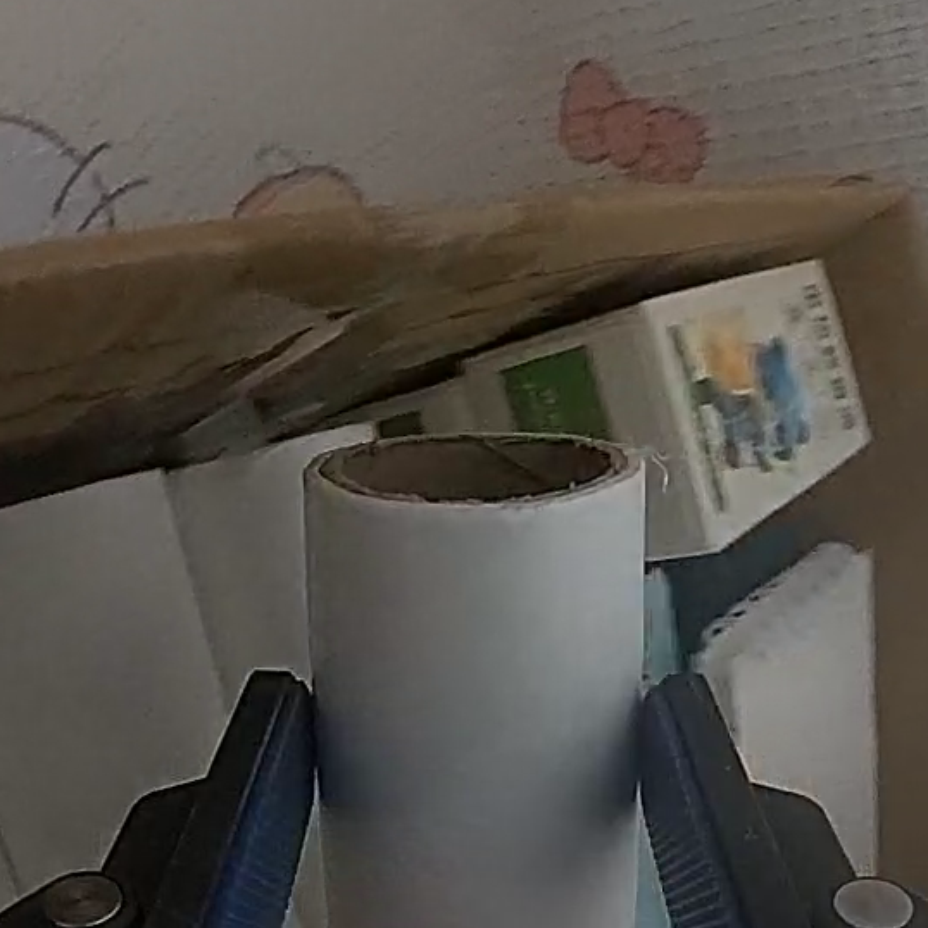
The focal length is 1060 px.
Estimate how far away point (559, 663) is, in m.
0.10
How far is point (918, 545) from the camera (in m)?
0.25
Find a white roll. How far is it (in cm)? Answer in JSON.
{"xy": [480, 611], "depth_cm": 10.2}
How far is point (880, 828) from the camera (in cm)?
27.0
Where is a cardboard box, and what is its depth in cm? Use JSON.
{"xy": [730, 378], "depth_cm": 19.2}
